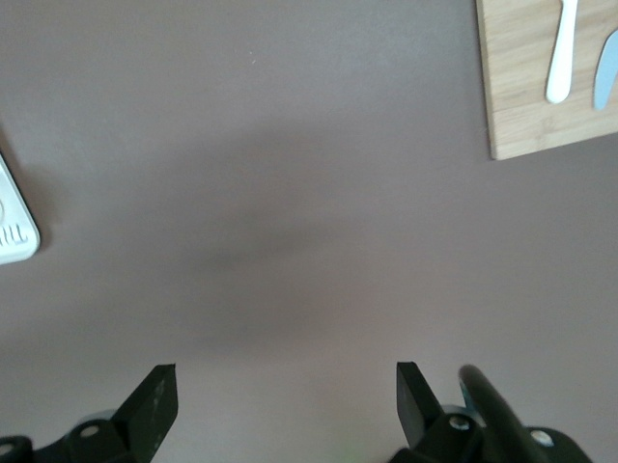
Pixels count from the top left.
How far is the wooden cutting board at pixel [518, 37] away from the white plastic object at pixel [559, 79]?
About 6.3 centimetres.
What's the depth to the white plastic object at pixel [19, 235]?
About 47.5 centimetres.
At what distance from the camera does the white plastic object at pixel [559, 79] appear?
About 38.7 centimetres.
